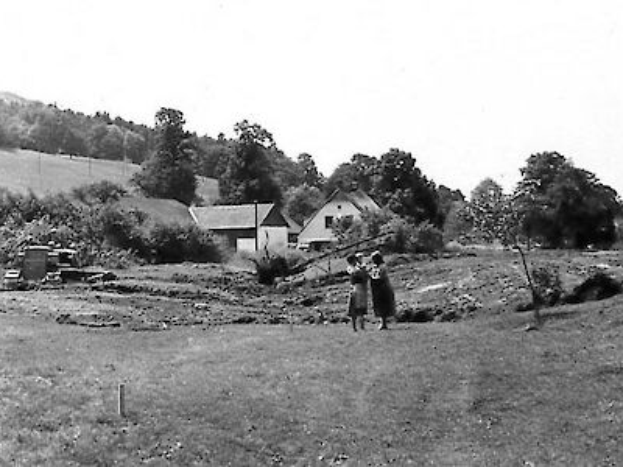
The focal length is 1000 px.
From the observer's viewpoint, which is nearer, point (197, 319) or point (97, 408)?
point (97, 408)

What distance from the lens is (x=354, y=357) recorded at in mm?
26559

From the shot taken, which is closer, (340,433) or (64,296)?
(340,433)

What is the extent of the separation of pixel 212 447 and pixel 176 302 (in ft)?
88.4

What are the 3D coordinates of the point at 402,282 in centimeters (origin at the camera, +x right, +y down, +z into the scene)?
(447, 241, 4925)

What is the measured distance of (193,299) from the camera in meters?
48.9

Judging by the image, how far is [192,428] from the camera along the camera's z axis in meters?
20.0

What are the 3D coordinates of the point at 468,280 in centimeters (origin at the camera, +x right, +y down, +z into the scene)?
(695, 211, 4475)

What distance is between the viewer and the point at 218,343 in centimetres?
2982

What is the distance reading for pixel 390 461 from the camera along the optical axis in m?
19.3

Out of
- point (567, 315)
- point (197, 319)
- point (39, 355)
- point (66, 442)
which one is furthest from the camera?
point (197, 319)

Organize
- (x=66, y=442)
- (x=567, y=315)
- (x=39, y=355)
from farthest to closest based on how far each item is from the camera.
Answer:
(x=567, y=315) > (x=39, y=355) > (x=66, y=442)

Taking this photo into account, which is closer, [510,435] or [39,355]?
[510,435]

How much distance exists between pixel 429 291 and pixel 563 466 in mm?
26014

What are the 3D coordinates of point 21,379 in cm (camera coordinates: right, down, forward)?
(-679, 341, 2300)

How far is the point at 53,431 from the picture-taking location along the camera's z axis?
19380 millimetres

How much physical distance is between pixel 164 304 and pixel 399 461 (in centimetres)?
2671

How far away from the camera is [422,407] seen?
22.6 m

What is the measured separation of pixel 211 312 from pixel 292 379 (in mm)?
18448

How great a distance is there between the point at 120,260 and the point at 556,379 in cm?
5558

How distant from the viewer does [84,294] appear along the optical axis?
4569 centimetres

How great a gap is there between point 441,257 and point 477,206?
82.3 ft

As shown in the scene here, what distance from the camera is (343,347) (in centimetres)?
2775
